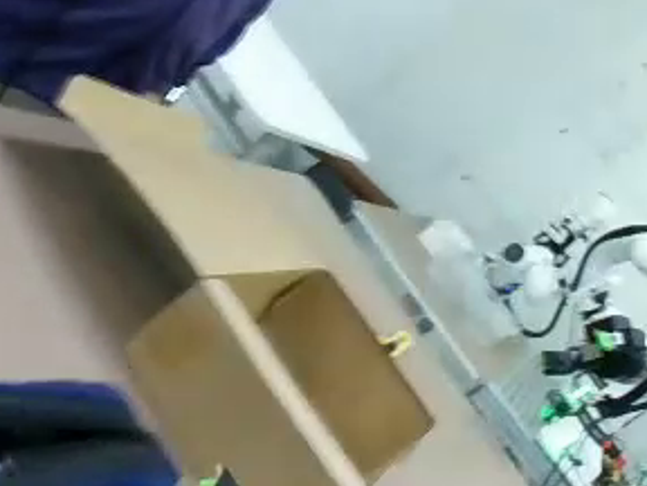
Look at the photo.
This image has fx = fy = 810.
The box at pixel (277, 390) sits 52 cm from the camera.
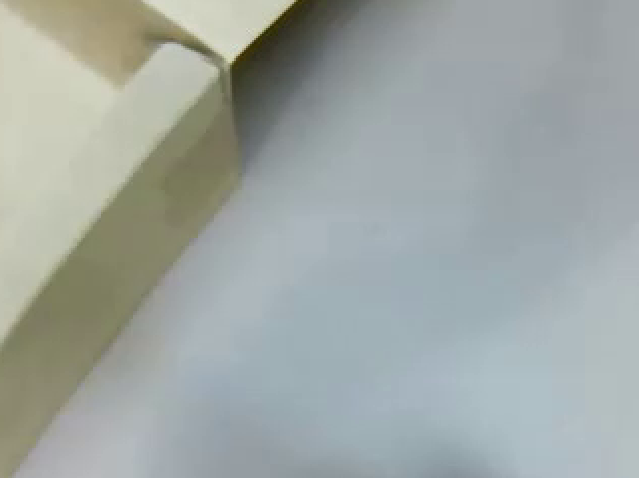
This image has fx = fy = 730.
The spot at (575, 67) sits 29 cm from the camera.
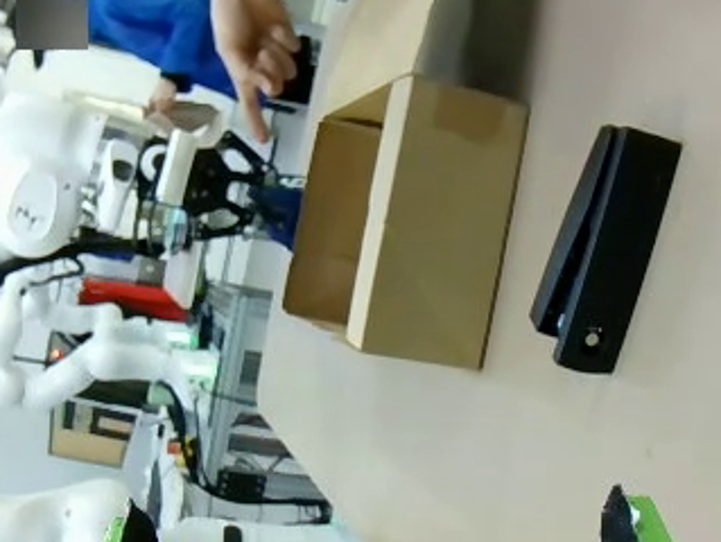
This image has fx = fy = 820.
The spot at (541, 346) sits 47 cm from the camera.
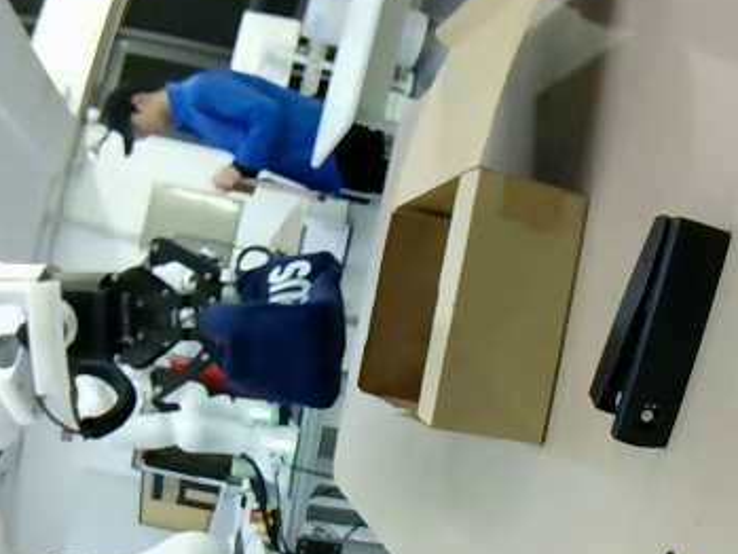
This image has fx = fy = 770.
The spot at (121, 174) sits 613 cm from the camera.
